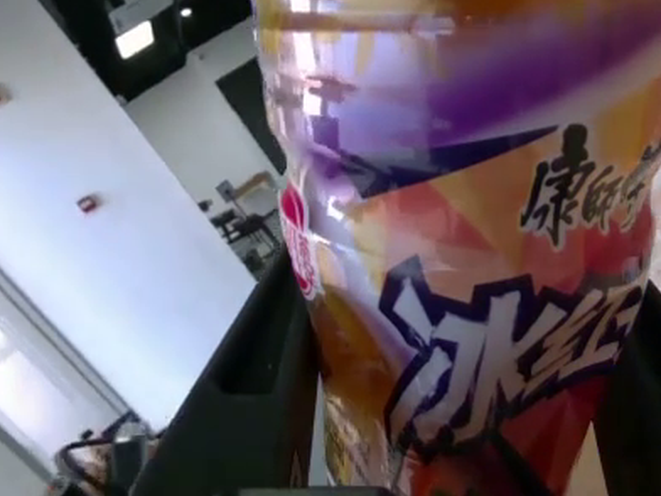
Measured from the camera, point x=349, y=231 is 7.0 cm away.
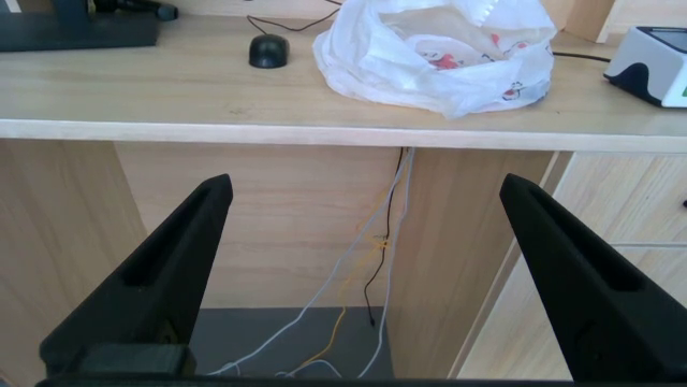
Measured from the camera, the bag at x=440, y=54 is 47.8 cm away.
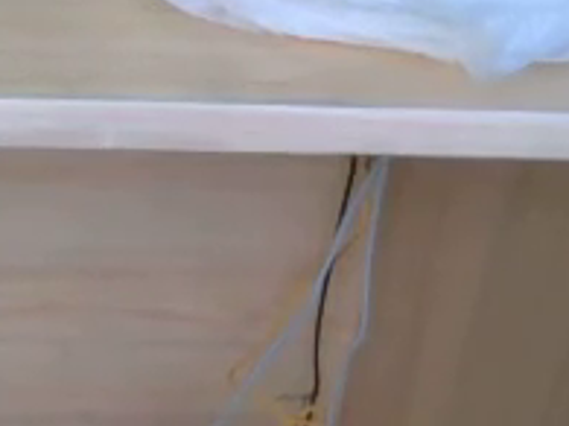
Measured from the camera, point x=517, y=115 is 34.7 cm away.
